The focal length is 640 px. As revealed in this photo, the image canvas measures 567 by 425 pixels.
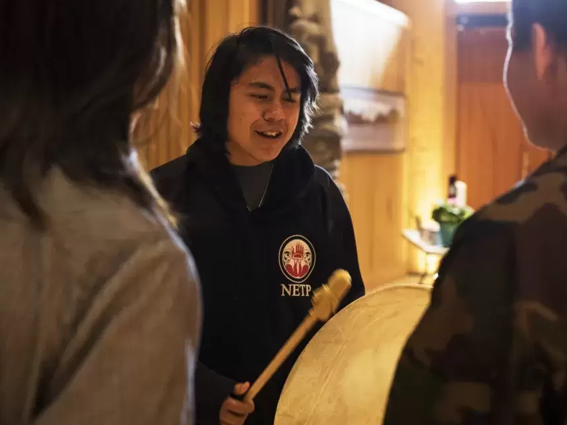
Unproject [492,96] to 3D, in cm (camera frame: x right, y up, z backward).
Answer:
(140, 77, -435)

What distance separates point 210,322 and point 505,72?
0.74m

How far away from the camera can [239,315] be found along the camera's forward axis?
1170 millimetres

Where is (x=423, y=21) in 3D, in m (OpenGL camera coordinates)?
(0.81, 1.10, -3.75)

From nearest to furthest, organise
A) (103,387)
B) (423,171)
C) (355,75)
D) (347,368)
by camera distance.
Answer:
(103,387) < (347,368) < (355,75) < (423,171)

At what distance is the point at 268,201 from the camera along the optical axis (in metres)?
1.23

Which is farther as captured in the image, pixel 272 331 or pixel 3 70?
pixel 272 331

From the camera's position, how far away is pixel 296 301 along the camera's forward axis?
121cm

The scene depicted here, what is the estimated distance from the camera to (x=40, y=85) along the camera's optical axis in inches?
21.2

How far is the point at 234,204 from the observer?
121cm

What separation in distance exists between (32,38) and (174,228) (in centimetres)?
20

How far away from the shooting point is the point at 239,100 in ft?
4.12

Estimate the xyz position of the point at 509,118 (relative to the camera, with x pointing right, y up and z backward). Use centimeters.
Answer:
(152, 63, -436)

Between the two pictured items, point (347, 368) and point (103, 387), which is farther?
point (347, 368)

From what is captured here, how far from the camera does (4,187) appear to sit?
516 millimetres

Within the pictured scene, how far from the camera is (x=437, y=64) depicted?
384 centimetres

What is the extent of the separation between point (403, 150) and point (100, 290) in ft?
10.3

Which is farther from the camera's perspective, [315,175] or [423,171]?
[423,171]

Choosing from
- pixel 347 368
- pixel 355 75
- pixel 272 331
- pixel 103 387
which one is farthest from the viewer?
pixel 355 75

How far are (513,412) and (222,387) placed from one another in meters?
0.62

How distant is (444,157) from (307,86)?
2.88 meters

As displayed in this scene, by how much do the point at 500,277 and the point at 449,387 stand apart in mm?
102

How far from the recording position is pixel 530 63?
1.91 ft
